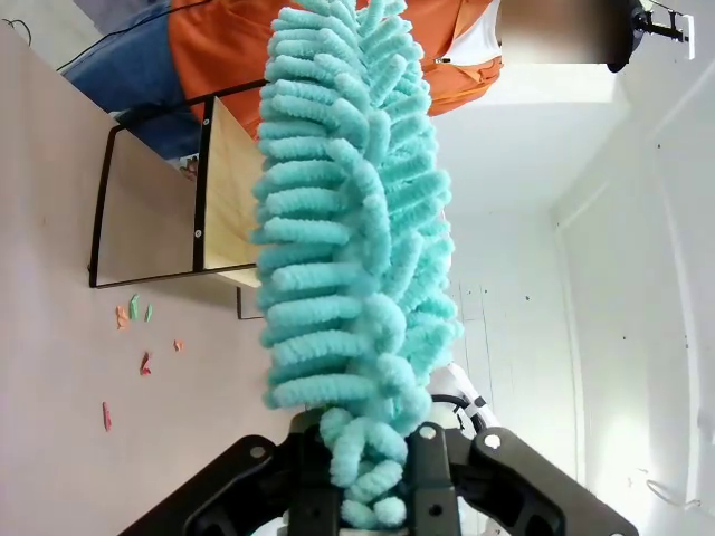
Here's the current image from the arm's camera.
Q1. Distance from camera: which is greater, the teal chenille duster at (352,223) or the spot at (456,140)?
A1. spot at (456,140)

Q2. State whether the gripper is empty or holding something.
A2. The gripper is holding something fluffy between its jaws.

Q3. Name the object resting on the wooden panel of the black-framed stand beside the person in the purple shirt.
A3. The person's shirt is orange, not purple.

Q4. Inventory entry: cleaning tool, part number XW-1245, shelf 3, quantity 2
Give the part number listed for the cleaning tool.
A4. XW-1245

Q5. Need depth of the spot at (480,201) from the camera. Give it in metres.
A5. 2.9

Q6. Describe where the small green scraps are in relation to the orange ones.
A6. The green scraps lie next to an orange scrap on the pale surface.

